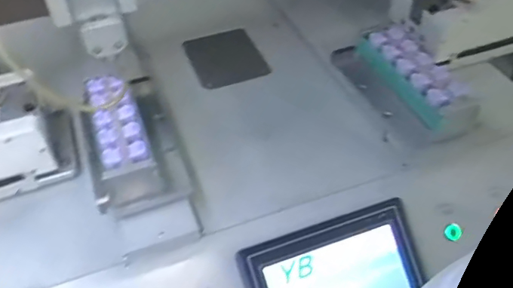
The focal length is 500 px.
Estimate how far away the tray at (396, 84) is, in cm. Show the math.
Edges: (364, 33), (454, 137)
Real span: about 17.7 cm
Apparent span = sqrt((454 - 364)^2 + (137 - 33)^2) = 138 px
Depth = focal length * real span / apparent span = 500 * 17.7 / 138 = 64.1 cm
